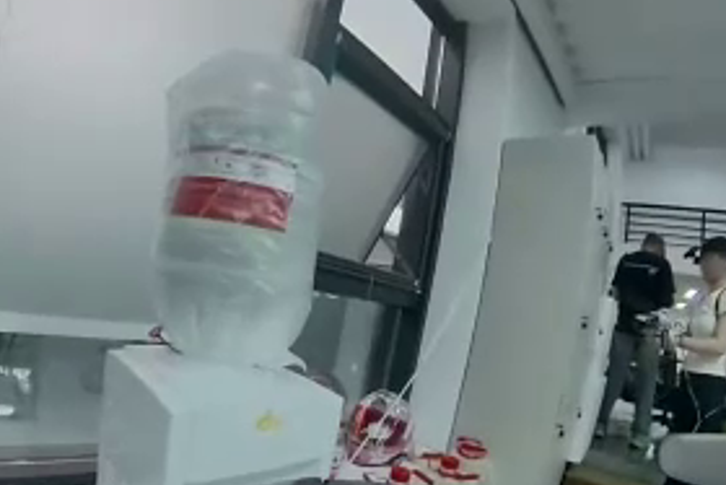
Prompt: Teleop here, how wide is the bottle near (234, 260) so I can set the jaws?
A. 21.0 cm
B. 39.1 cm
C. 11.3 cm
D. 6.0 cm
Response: A

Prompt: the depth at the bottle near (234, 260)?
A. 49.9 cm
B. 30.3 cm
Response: A

